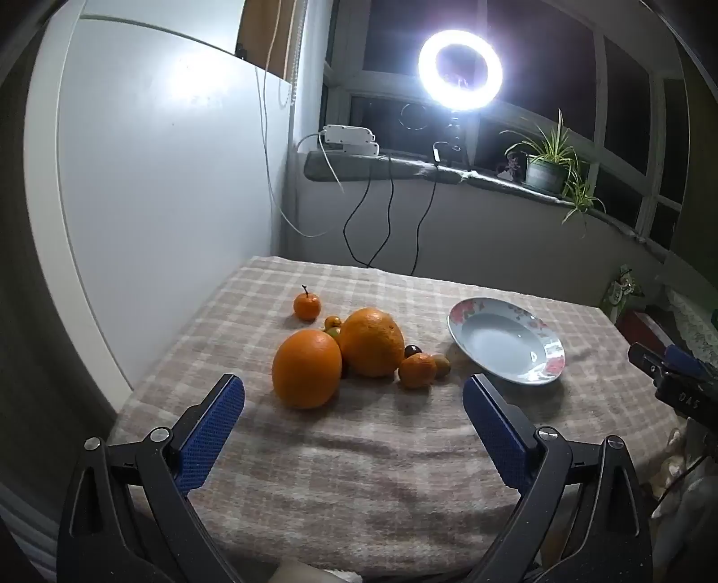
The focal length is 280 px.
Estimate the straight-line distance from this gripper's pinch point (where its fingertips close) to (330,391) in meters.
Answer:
0.117

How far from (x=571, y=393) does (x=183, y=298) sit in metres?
0.542

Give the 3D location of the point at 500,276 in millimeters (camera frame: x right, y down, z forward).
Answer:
(447, -65, 759)

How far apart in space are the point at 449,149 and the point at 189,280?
75.7cm

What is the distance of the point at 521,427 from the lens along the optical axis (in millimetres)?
68

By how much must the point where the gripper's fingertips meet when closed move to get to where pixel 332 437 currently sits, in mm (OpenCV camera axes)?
(-18, 86, 86)

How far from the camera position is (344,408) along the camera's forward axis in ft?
0.814

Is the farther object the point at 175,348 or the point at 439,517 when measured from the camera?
the point at 175,348

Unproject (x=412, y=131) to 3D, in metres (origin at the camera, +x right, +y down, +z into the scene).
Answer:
(0.311, -0.888, 1.253)

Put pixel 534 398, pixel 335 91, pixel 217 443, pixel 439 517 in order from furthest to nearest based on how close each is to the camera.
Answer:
1. pixel 335 91
2. pixel 534 398
3. pixel 439 517
4. pixel 217 443

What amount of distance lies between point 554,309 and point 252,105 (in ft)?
2.336

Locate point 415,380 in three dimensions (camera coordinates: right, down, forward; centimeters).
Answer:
(6.1, 8.2, 26.2)

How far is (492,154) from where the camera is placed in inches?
46.62

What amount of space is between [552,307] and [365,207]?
50.9cm

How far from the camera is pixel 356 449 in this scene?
0.209 metres

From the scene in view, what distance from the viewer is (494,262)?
2.427ft

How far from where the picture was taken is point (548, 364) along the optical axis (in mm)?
284

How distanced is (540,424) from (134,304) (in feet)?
1.534

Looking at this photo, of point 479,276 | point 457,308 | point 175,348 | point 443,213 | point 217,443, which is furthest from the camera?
point 479,276

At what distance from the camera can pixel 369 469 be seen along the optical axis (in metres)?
0.194

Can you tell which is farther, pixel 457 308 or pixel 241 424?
pixel 457 308

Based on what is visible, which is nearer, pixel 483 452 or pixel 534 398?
pixel 483 452

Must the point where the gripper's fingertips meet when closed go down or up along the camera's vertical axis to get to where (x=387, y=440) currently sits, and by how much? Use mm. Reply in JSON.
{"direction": "down", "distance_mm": 90}

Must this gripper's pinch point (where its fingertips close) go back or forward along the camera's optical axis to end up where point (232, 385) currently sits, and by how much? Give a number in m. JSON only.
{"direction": "back", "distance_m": 0.034}

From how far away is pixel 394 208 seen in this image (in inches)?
27.04

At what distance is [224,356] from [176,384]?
6.7 cm

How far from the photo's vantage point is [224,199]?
40.8 cm
